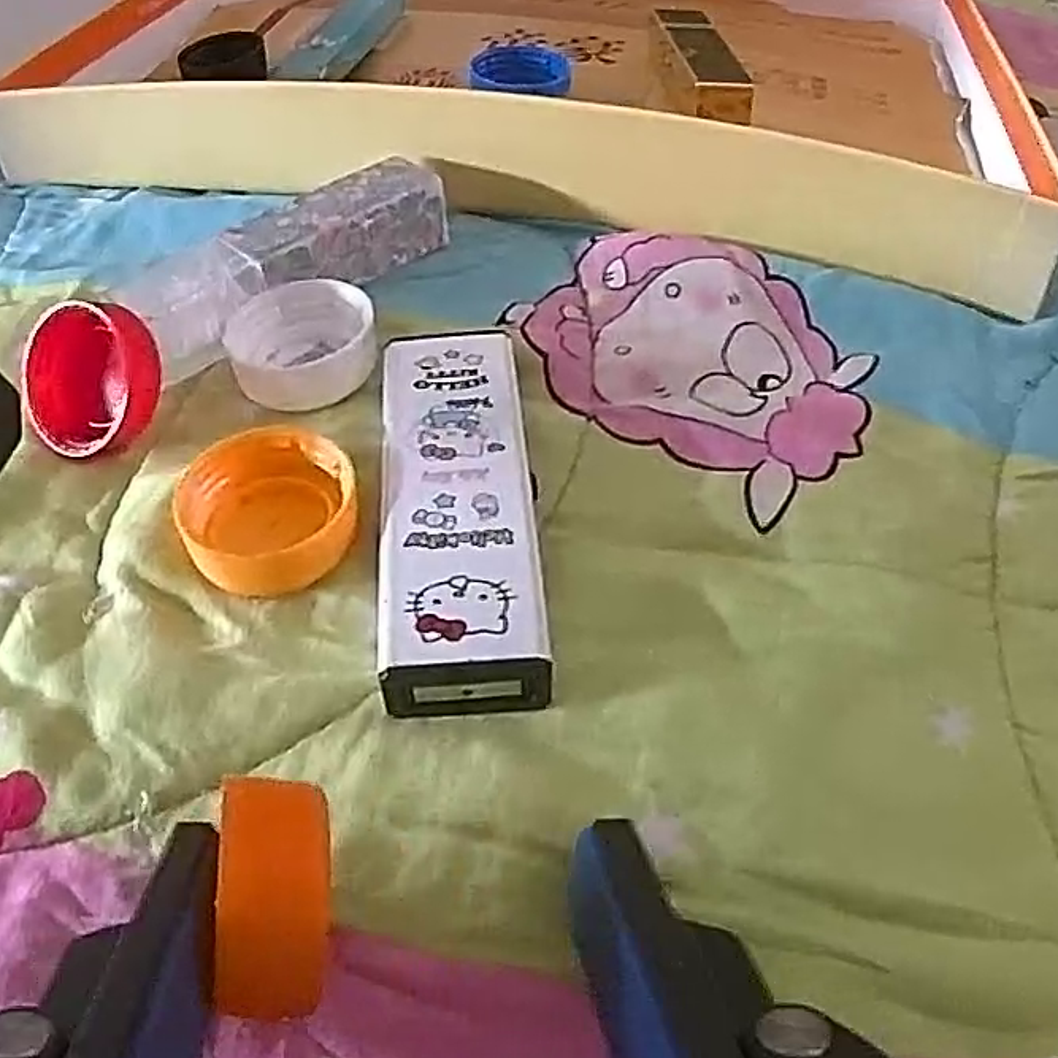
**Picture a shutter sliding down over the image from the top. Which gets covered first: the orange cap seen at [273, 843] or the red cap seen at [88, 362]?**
the red cap

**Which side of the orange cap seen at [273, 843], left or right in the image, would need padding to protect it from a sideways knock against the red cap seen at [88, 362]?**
left

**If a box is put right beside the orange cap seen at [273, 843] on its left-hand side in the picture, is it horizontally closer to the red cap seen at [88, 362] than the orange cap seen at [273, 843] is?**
yes

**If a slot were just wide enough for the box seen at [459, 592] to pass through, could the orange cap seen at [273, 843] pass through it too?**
yes

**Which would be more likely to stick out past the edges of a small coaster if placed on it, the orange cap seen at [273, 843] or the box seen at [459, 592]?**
the box

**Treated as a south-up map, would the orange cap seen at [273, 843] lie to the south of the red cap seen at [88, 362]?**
no

